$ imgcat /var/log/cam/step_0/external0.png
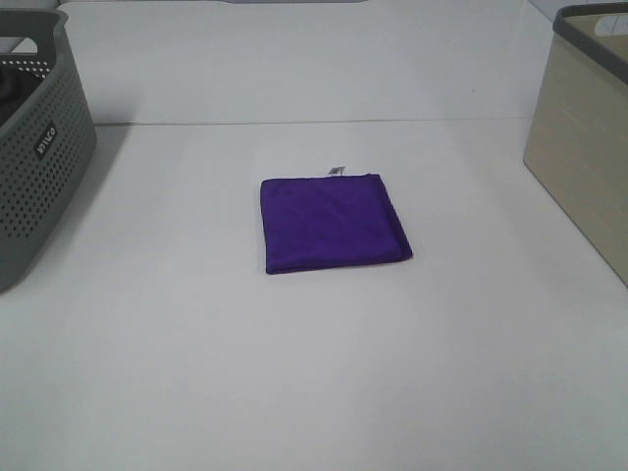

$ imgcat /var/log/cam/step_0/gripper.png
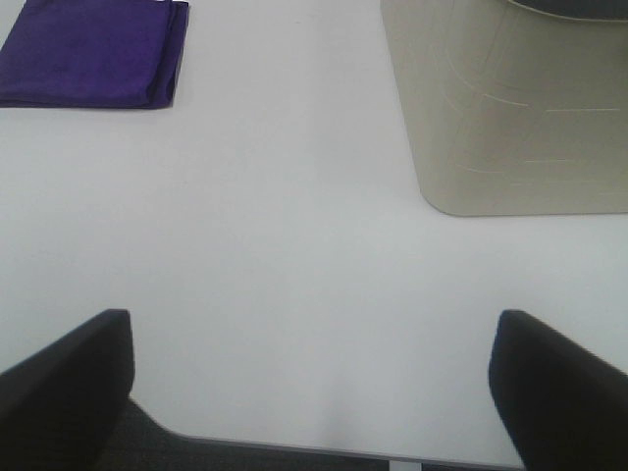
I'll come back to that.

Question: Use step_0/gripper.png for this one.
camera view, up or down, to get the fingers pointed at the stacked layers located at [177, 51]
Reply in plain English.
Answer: Should be up.

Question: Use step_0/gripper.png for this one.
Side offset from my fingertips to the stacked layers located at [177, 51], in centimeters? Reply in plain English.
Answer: Probably 12.7 centimetres to the left.

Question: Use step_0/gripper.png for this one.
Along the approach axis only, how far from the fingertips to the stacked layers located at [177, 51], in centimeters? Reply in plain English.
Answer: 42.3 centimetres more.

